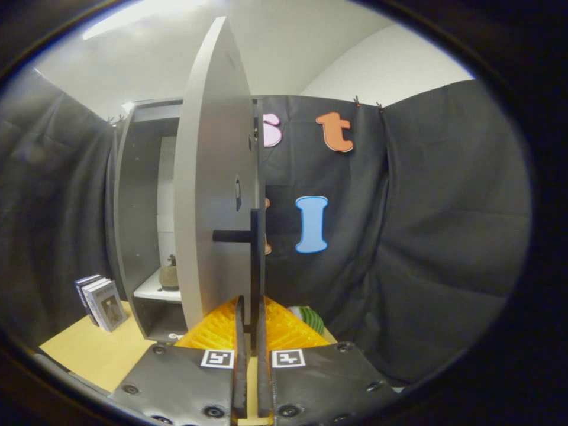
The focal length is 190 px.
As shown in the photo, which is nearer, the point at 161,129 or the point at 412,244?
the point at 161,129

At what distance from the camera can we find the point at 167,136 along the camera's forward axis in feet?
2.05

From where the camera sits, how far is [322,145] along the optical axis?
90.9cm

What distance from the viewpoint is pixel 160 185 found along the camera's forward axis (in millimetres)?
629

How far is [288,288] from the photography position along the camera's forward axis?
0.97m

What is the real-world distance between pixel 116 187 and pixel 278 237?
750 mm

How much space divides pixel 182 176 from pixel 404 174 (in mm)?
943

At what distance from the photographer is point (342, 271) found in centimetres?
95.9

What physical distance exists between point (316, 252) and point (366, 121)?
840 millimetres

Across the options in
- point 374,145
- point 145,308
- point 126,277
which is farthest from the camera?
point 374,145

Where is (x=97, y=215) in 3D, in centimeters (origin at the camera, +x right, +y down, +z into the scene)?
(-95.4, 0.2, 66.0)

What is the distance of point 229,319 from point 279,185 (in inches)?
33.77

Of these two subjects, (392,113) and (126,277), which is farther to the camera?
(392,113)

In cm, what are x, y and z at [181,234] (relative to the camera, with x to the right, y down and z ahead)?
(-6.4, 1.5, 10.9)

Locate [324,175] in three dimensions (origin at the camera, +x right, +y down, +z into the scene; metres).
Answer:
(0.202, -0.209, 0.921)

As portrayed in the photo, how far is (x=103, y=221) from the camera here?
69.8cm

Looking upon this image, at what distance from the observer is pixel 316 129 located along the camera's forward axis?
906mm

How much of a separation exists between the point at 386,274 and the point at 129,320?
1.25 meters

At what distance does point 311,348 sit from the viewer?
0.219 ft

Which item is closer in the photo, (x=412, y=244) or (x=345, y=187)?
(x=412, y=244)

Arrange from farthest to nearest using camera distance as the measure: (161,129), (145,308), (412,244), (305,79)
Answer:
(305,79) → (412,244) → (161,129) → (145,308)

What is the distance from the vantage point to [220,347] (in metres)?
0.07

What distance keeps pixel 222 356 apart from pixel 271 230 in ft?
2.91
